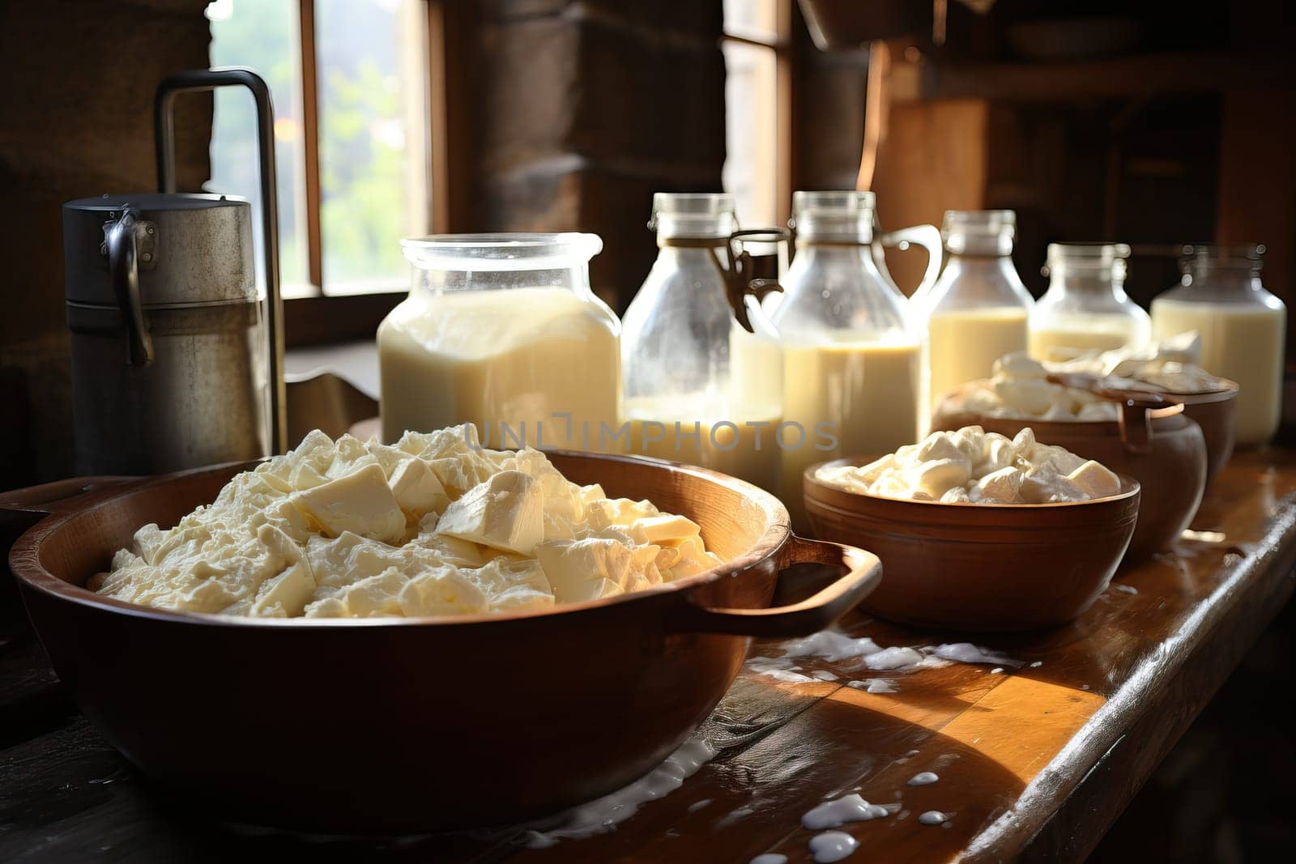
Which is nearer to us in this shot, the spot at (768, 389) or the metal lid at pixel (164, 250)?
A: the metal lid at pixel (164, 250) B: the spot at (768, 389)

A: the metal lid at pixel (164, 250)

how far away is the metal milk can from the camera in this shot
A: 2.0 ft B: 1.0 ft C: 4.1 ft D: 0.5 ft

C: 4.1 ft

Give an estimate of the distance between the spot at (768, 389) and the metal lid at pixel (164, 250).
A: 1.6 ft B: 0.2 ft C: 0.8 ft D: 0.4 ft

A: 1.6 ft

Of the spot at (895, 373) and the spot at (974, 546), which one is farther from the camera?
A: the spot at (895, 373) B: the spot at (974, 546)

A: the spot at (895, 373)

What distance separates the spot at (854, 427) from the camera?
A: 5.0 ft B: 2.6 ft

A: 5.0 ft

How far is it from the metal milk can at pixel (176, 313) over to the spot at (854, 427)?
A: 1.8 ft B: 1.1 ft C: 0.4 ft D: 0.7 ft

A: 1.8 ft

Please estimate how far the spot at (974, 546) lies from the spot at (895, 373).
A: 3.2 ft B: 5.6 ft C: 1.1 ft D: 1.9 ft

C: 1.1 ft

